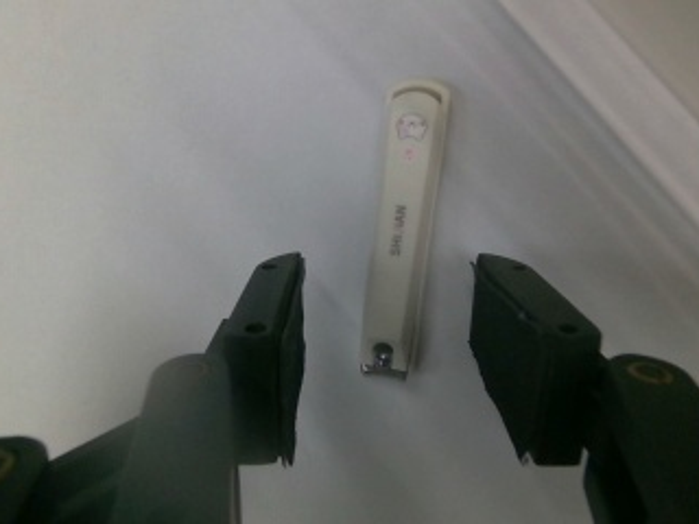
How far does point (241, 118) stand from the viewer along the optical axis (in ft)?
0.419

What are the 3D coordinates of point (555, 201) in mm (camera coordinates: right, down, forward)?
(49, -14, 112)

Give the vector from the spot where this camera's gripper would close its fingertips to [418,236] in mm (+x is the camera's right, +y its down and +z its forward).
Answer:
(9, -13, 3)

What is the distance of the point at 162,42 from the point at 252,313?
9.6cm

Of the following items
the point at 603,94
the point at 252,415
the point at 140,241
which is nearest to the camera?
the point at 252,415

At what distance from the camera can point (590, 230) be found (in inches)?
4.35

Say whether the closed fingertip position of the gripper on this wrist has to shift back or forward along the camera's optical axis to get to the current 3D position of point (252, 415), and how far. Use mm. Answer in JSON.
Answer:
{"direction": "back", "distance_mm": 38}

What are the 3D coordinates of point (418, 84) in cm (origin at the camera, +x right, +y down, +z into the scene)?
(1.7, -4.4, 11.7)

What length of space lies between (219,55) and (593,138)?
98mm

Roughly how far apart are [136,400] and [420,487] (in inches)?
3.27

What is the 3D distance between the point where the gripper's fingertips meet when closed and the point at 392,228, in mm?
15

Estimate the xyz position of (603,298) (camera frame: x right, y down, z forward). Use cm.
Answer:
(5.9, 0.8, 11.0)

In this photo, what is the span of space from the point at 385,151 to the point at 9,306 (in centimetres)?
12.4

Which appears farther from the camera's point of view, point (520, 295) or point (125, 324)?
point (125, 324)

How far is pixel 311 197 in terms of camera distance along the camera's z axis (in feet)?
0.407

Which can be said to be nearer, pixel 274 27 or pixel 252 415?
pixel 252 415

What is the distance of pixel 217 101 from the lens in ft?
0.423

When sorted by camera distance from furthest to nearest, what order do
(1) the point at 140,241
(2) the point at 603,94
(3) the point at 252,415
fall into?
(1) the point at 140,241 → (2) the point at 603,94 → (3) the point at 252,415

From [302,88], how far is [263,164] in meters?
0.022

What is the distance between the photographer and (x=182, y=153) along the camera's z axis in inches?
5.17

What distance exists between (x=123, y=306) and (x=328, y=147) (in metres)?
0.075

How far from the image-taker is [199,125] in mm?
130

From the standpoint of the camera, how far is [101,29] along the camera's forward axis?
0.136m

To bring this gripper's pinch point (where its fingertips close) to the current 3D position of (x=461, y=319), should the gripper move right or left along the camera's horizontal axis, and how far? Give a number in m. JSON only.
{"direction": "right", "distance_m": 0.020}

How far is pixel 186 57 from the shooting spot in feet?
0.428

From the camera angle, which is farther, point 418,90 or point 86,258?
point 86,258

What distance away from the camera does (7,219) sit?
0.144 meters
